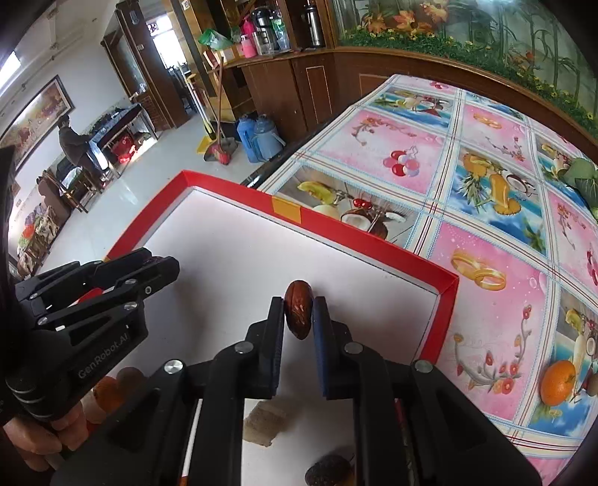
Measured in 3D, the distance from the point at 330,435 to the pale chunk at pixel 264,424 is 0.041 m.
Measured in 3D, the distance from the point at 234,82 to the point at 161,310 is 2.007 m.
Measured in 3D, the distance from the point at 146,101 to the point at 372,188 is 4.037 m.
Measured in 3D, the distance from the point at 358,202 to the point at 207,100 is 2.115 m.
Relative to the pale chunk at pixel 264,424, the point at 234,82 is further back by 1.428 m.
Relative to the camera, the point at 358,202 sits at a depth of 0.197 m.
